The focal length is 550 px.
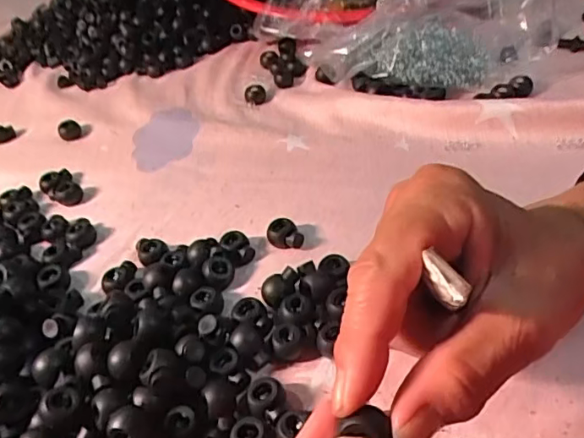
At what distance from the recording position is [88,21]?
0.580 metres

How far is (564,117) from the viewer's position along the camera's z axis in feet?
1.154

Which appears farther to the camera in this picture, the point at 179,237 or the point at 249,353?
the point at 179,237

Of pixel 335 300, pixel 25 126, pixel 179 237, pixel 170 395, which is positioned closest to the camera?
pixel 170 395

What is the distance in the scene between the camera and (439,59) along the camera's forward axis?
1.372 feet

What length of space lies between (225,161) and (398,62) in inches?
6.09

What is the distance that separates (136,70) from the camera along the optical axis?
0.531 meters

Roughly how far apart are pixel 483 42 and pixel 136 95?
0.983 ft

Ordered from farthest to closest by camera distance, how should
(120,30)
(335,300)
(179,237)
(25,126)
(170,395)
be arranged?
1. (120,30)
2. (25,126)
3. (179,237)
4. (335,300)
5. (170,395)

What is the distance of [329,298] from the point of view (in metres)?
0.279

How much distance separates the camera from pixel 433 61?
1.372 feet

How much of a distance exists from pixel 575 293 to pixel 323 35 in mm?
329

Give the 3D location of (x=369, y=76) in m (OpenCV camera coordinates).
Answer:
(0.061, -0.111, 0.425)

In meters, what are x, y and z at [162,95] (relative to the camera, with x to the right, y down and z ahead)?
(-0.113, -0.109, 0.487)

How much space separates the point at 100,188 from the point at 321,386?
23.1 cm

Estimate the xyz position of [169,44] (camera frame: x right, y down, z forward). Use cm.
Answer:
(-11.8, -16.8, 53.4)

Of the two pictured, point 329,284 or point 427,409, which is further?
point 329,284

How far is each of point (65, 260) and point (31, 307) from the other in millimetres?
48

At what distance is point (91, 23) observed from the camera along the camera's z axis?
1.898 feet

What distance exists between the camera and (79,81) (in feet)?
1.733

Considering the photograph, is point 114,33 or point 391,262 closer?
point 391,262

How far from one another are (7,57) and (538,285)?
23.25 inches

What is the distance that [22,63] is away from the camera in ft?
1.941
